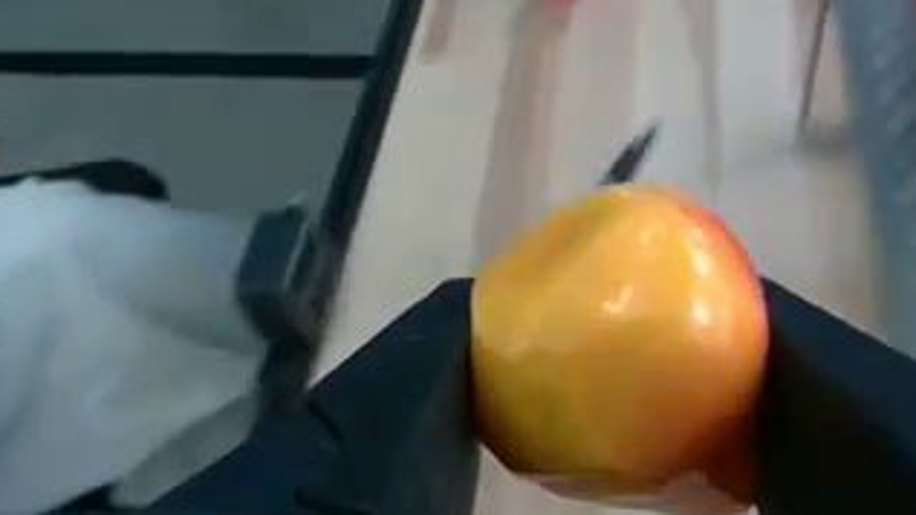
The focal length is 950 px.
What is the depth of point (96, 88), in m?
1.876
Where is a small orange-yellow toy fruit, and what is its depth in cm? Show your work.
Location: (619, 337)
Opposite edges: (600, 499), (634, 188)
Size in the image = √((634 - 600)² + (499 - 188)²) = 313 px
Actual size ≈ 3.0 cm
Distance from the camera = focal length × actual size / size in the image = 950 × 3.0 / 313 = 9.1 cm
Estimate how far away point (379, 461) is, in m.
0.066
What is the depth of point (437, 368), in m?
0.082
